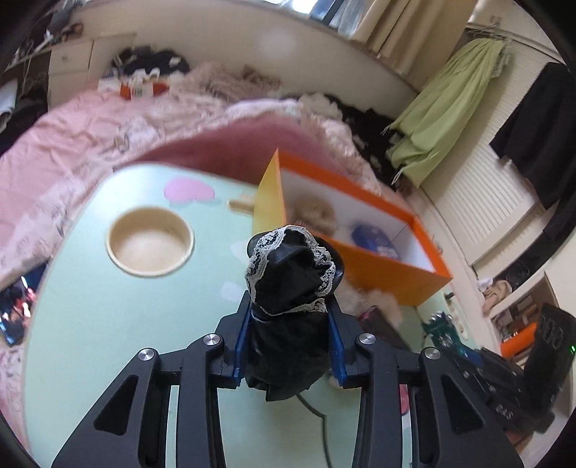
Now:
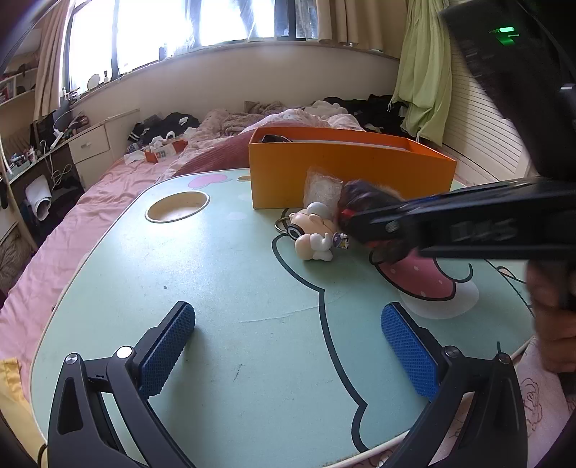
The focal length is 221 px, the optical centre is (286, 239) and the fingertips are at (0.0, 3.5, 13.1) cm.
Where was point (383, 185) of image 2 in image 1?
[384, 290]
